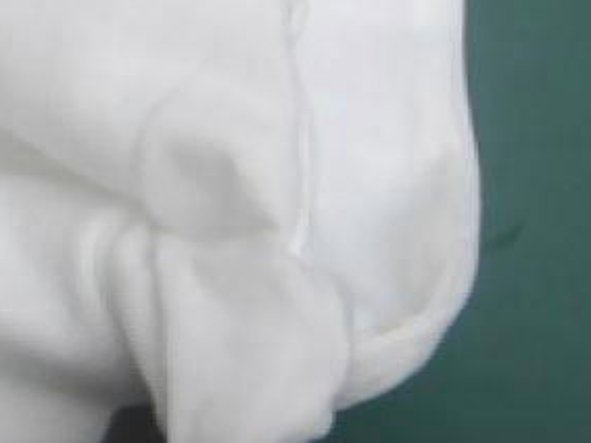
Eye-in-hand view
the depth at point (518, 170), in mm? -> roughly 197 millimetres
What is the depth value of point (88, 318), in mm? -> roughly 120 millimetres
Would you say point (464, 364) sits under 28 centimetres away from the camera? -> yep
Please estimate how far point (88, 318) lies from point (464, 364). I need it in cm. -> roughly 9.7 centimetres
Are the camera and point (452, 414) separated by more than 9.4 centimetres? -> yep
